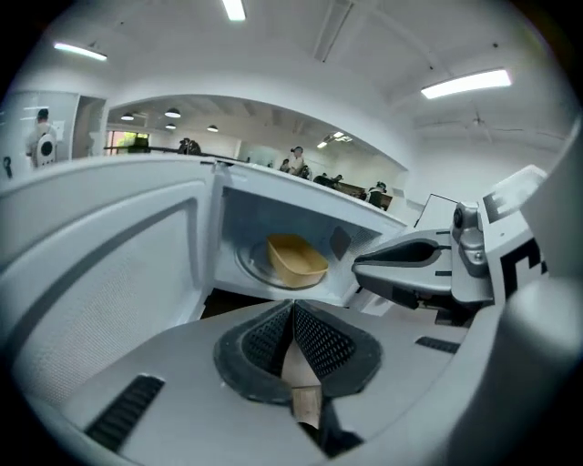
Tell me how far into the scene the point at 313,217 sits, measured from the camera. Approximately 44.5 cm
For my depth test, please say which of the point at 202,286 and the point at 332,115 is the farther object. The point at 332,115
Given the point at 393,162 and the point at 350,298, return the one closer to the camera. The point at 350,298
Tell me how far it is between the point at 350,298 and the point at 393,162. Approximately 345.0 cm
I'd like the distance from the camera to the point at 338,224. Approximately 41.2 cm
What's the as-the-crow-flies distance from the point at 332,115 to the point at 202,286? Approximately 291.8 cm
